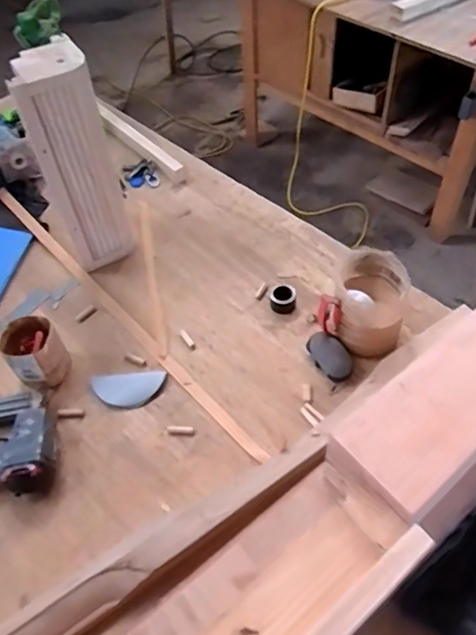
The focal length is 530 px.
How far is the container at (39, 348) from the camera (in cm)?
81.3
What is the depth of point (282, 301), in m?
0.92
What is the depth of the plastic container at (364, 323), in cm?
86.6
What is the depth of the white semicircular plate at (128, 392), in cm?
83.2
